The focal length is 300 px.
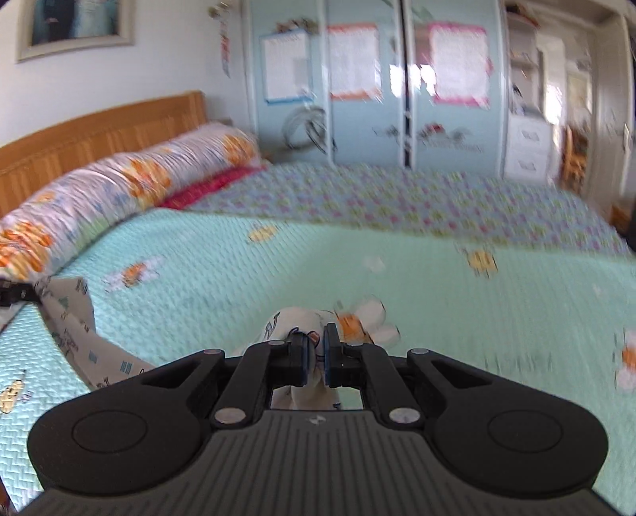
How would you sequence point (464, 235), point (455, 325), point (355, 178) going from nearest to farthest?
1. point (455, 325)
2. point (464, 235)
3. point (355, 178)

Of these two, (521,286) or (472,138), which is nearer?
(521,286)

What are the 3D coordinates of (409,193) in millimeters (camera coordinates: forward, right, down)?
(1047, 329, -245)

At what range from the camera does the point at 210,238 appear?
2.663ft

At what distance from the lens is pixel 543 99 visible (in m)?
1.735

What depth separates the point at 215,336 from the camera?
18.83 inches

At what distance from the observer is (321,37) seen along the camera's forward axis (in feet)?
5.899

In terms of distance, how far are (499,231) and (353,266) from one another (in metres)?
0.479

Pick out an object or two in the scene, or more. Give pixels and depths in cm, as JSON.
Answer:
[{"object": "wooden headboard", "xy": [99, 131], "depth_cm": 102.0}]

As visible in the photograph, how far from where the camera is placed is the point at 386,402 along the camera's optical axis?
2.40 inches

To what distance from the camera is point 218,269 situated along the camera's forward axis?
26.24 inches

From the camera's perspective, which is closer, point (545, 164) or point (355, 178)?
point (355, 178)

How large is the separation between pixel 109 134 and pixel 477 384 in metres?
1.597

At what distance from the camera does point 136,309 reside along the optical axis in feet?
1.790

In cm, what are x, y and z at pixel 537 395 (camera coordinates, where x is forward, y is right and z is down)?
(5.2, 5.3, 3.3)

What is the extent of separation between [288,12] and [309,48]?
394mm

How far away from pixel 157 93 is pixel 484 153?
2.221 m

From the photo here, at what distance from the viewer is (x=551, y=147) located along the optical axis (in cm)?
155.5
